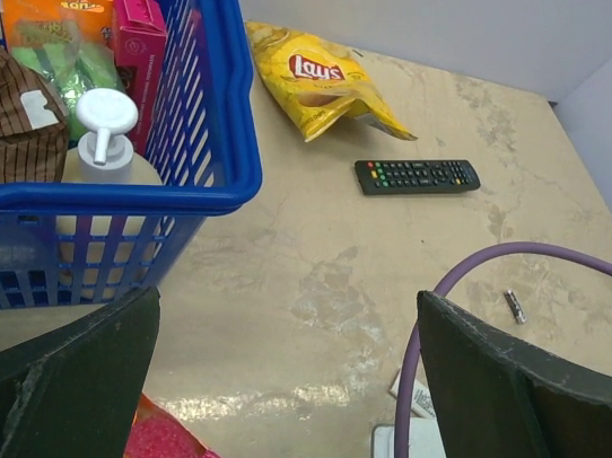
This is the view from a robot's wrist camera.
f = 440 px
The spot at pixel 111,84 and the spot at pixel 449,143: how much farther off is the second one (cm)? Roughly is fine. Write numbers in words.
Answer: Thirty-six centimetres
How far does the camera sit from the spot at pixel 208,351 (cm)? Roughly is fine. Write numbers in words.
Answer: Thirty-eight centimetres
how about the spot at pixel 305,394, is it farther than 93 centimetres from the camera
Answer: No
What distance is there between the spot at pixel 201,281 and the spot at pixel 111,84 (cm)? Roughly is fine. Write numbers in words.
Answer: Eighteen centimetres
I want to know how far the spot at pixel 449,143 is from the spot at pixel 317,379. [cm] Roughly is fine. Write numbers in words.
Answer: Forty-three centimetres
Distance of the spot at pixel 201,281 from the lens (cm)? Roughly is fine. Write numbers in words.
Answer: Forty-one centimetres
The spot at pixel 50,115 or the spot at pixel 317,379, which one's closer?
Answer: The spot at pixel 50,115
